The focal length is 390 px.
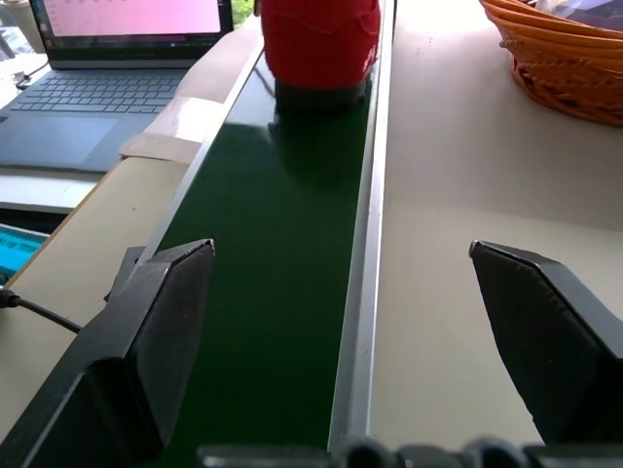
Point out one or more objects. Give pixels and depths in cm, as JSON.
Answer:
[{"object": "green conveyor belt", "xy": [274, 253], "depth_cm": 15.3}]

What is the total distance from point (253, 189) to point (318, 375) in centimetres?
9.1

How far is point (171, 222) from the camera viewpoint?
16.6 centimetres

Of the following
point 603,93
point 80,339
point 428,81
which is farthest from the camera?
point 428,81

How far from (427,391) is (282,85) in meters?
0.178

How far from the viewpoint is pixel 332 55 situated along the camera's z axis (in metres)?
0.199

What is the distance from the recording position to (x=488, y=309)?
0.095 metres

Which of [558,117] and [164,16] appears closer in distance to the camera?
[558,117]

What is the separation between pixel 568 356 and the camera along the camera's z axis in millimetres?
67

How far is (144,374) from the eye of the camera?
0.202ft

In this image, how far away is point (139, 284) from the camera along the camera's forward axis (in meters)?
0.072

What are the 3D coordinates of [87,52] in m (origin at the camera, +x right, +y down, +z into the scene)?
(-0.343, -0.279, 0.582)

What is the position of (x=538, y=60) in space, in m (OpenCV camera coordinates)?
(0.171, -0.129, 0.284)

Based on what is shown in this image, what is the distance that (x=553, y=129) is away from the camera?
298 millimetres

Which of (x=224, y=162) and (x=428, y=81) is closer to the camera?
(x=224, y=162)

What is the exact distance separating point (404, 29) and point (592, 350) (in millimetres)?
446

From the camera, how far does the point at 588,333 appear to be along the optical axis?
62 mm

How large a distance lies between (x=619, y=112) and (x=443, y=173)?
139mm
